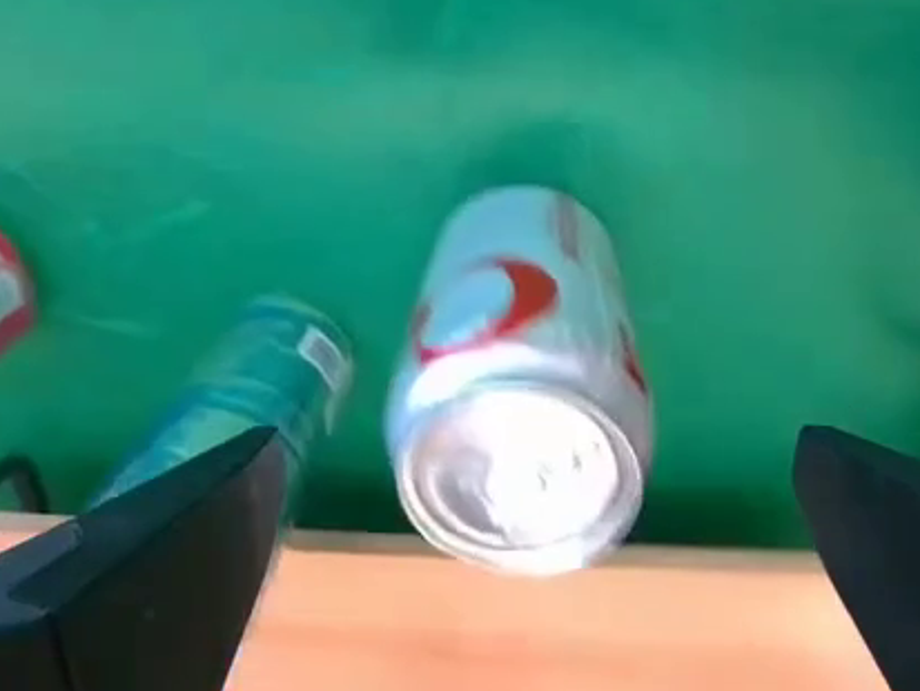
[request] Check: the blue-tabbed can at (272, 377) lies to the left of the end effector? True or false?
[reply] true
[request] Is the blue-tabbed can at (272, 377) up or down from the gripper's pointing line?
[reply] down
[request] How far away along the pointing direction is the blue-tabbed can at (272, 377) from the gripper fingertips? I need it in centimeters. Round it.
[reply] 13 centimeters
